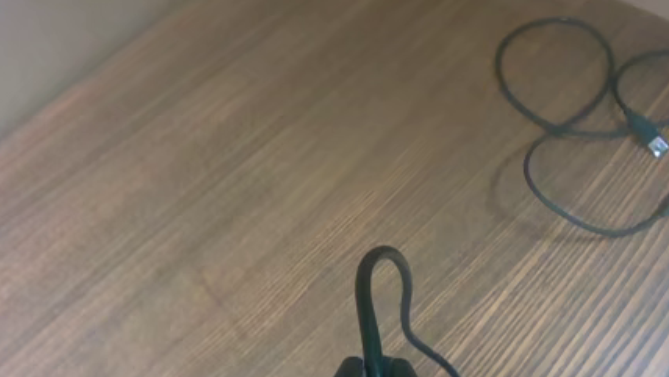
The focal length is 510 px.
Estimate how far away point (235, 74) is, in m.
0.547
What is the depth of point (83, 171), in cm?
51.0
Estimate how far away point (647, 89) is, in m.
0.462
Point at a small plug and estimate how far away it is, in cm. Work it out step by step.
Position in the image: (644, 129)
Edge pixels: (626, 112), (665, 151)
Size in pixels = sqrt((665 - 626)**2 + (151 - 112)**2) = 55 px
Real size ~ 4.7 cm
Depth = focal length * real size / size in pixels = 510 * 4.7 / 55 = 43.6 cm
